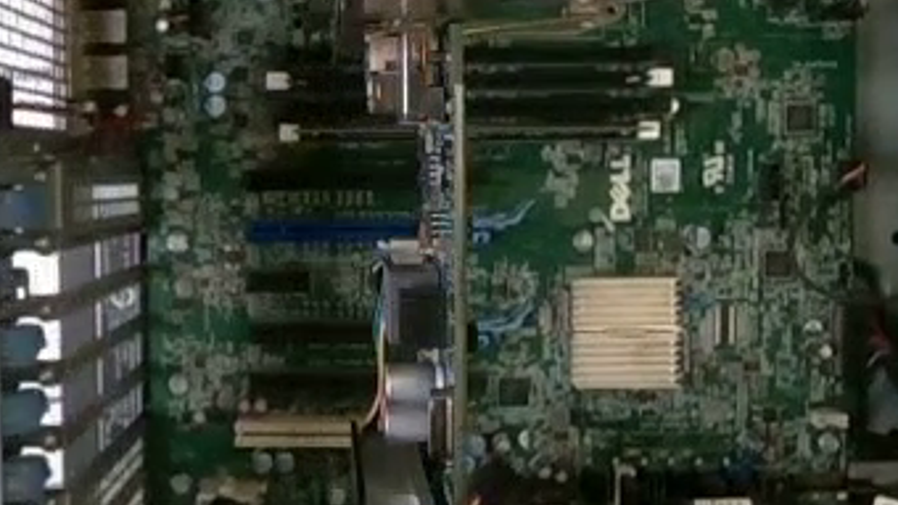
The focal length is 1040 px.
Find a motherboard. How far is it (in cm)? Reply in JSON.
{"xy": [651, 146], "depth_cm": 41.4}
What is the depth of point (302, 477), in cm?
42.7
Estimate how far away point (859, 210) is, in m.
0.423
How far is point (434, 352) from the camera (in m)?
0.146
